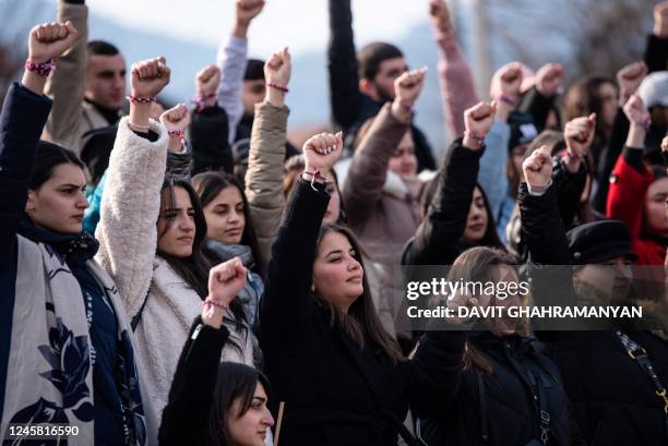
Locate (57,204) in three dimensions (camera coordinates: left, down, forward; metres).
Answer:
(1.00, -0.07, 8.51)

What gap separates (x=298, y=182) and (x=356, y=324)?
0.81 m

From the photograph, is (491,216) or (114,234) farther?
(491,216)

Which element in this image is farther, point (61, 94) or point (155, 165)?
point (61, 94)

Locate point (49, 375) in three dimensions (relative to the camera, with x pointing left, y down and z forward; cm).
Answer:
(95, 51, 789)

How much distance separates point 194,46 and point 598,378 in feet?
186

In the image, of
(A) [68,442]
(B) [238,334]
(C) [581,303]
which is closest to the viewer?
(A) [68,442]

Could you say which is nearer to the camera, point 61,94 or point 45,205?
point 45,205

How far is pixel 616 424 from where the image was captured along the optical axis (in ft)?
33.5

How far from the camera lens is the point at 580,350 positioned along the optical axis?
10586 millimetres

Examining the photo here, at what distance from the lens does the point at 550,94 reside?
1526 centimetres

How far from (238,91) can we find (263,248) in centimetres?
207

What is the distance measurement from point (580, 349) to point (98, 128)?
310cm

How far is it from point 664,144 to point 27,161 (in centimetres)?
410

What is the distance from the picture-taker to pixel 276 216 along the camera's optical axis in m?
11.1

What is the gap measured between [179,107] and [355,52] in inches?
159

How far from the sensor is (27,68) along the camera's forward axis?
800cm

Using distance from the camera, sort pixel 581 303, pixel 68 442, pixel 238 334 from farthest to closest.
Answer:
1. pixel 581 303
2. pixel 238 334
3. pixel 68 442

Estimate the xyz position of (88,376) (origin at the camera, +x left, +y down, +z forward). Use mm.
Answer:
(832, 522, 8022)

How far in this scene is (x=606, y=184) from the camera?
1323cm

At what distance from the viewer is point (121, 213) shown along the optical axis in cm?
886

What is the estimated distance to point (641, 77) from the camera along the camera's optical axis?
13.6 meters

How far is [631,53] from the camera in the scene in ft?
145
